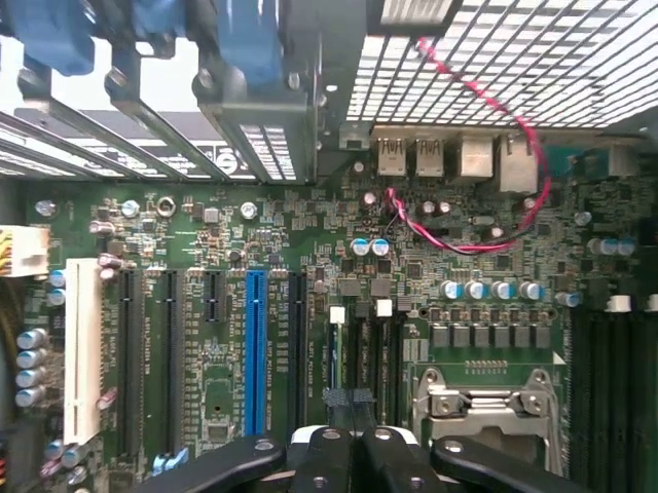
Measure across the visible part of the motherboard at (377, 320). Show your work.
Physical span ≈ 26.7 cm
Edges: (49, 333), (573, 313)
Apparent span = √((573 - 49)² + (333 - 313)²) = 524 px
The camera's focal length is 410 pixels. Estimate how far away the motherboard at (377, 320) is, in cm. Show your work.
Distance from the camera = focal length × physical span / apparent span = 410 × 26.7 / 524 = 20.9 cm
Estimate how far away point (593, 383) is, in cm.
20.8
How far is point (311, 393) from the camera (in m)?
0.205
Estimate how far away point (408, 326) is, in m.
0.207
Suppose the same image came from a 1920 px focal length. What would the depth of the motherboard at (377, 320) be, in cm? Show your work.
Distance from the camera = focal length × physical span / apparent span = 1920 × 26.7 / 524 = 97.8 cm
